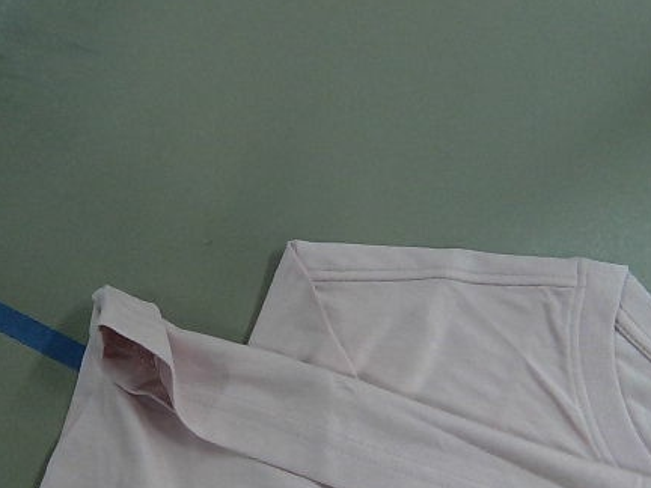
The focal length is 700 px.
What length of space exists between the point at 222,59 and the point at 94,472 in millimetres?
185

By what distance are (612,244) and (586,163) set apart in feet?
0.135

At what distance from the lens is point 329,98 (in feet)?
1.065

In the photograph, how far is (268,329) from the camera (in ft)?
0.931

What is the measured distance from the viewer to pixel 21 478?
0.812 ft

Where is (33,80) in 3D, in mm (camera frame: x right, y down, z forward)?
(-125, -70, 297)

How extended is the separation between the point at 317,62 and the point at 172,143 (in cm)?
8.0

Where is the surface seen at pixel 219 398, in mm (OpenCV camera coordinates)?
(-41, 60, 269)

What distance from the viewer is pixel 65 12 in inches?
12.21

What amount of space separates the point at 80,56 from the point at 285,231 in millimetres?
119

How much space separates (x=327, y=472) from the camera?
26.8 cm

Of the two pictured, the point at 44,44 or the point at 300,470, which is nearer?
the point at 300,470

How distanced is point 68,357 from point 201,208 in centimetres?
8.1

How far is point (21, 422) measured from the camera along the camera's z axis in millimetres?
253

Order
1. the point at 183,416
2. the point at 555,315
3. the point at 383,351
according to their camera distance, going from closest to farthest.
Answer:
1. the point at 183,416
2. the point at 383,351
3. the point at 555,315

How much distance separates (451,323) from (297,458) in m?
0.087

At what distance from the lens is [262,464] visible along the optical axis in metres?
0.265

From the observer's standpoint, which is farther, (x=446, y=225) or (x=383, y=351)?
(x=446, y=225)

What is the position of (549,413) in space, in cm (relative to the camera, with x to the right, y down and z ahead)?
(9.4, 7.1, 29.8)

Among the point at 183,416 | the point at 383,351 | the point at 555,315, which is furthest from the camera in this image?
the point at 555,315

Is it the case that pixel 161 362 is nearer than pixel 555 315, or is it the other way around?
pixel 161 362

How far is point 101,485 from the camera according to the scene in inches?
9.88

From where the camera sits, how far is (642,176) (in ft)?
1.137
